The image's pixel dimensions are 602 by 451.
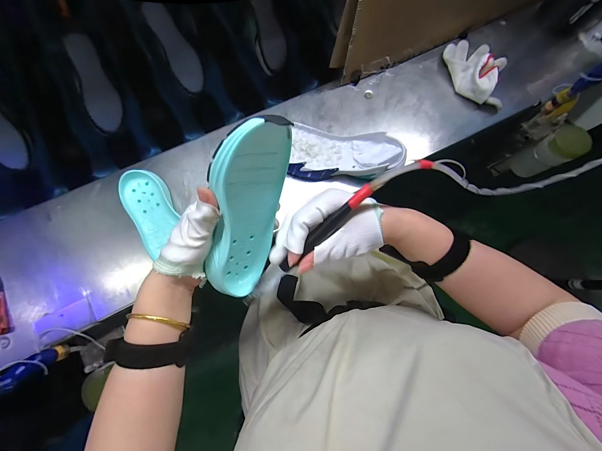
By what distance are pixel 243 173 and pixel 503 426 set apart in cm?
26.2

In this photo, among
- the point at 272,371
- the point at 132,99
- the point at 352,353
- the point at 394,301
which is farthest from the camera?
the point at 132,99

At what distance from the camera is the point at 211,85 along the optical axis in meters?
0.57

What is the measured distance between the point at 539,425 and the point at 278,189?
267 millimetres

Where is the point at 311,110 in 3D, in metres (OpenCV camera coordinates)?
(0.020, -0.228, 0.512)

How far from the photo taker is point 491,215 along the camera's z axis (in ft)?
3.44

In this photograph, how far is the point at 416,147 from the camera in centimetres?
51.2

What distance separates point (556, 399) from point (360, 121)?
0.48m

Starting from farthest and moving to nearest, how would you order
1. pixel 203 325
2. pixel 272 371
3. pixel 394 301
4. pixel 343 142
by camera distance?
pixel 203 325, pixel 343 142, pixel 394 301, pixel 272 371

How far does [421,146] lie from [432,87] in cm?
13.7

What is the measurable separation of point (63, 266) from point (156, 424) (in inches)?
13.99

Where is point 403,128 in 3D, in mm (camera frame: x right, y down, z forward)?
(206, -195, 522)

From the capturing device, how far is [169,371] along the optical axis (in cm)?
25.9

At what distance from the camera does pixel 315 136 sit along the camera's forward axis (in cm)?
48.9

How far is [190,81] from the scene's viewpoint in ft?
1.85

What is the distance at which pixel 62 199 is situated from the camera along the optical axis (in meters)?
0.46

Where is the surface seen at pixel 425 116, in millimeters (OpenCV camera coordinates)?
(251, -220, 524)

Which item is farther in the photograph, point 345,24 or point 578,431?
point 345,24

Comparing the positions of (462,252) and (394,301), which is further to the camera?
(394,301)

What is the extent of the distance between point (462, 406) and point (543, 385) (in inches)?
2.16

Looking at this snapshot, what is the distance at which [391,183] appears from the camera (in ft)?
3.89

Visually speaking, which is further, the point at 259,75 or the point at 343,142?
the point at 259,75

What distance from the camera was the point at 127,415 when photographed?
226mm
